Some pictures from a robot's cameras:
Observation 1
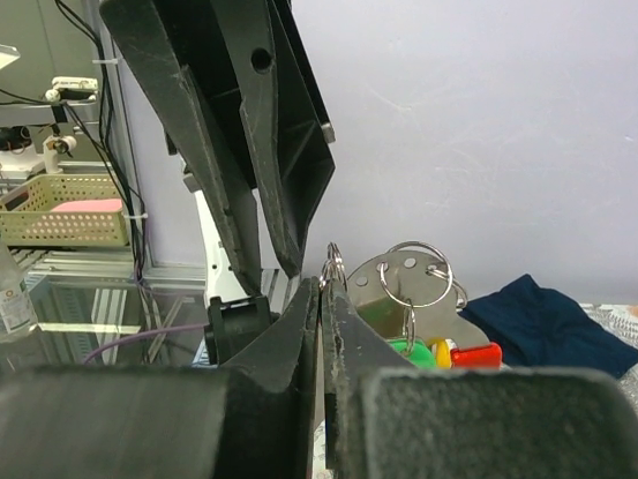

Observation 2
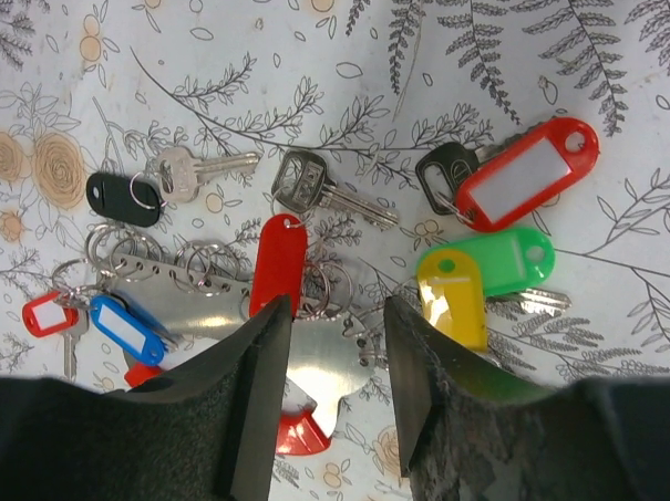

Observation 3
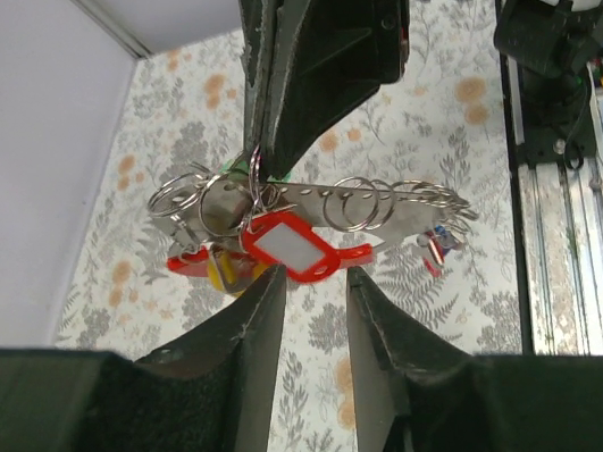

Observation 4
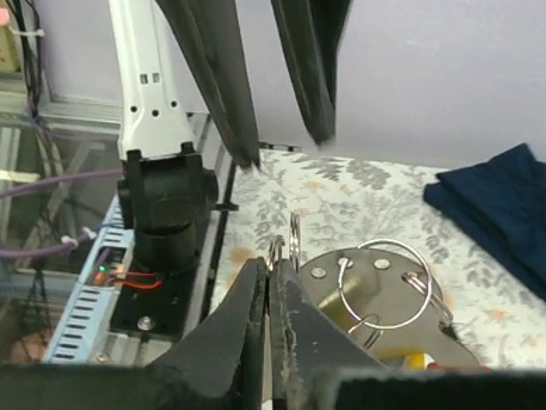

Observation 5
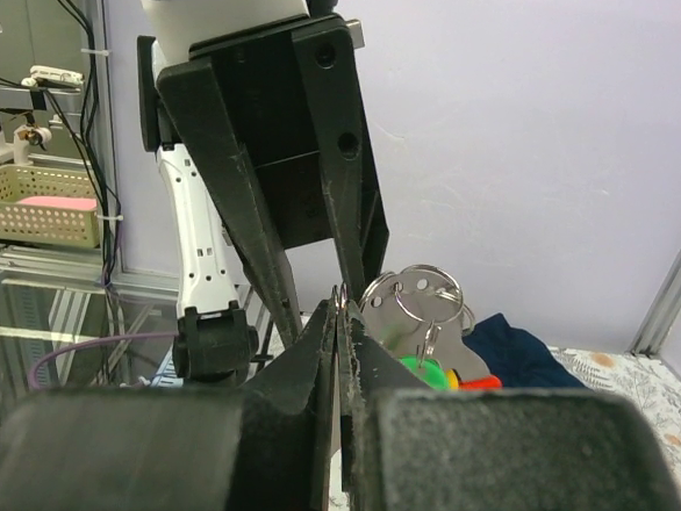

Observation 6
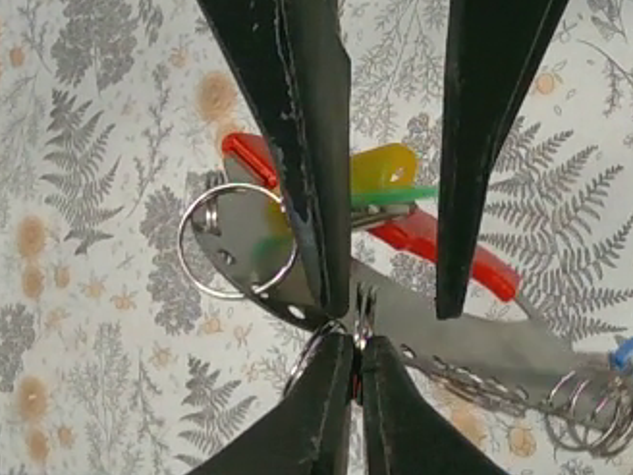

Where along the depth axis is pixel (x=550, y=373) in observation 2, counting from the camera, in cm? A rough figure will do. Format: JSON {"result_cm": 16}
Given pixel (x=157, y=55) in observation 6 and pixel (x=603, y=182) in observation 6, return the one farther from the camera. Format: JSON {"result": "pixel (x=157, y=55) in observation 6"}
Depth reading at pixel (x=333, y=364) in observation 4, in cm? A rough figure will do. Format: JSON {"result_cm": 8}
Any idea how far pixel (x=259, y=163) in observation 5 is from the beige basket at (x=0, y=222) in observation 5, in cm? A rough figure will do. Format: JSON {"result_cm": 91}
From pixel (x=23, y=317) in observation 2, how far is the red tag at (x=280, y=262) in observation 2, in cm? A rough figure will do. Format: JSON {"result_cm": 19}
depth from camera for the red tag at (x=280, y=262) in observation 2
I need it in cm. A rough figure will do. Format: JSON {"result_cm": 17}
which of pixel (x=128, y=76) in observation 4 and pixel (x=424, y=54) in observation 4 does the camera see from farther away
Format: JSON {"result": "pixel (x=424, y=54) in observation 4"}
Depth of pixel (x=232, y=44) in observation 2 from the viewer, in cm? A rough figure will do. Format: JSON {"result_cm": 17}
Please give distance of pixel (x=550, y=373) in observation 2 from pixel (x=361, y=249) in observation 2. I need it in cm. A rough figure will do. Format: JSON {"result_cm": 8}
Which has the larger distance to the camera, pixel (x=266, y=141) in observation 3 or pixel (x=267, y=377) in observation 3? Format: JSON {"result": "pixel (x=266, y=141) in observation 3"}
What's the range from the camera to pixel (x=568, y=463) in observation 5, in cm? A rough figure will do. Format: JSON {"result_cm": 3}
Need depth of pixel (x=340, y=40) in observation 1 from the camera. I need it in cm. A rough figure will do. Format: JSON {"result_cm": 67}
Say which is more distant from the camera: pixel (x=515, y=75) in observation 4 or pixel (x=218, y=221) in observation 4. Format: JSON {"result": "pixel (x=515, y=75) in observation 4"}
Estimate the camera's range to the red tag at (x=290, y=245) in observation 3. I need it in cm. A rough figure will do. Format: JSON {"result_cm": 15}
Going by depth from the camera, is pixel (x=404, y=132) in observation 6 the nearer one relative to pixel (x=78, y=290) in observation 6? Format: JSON {"result": true}
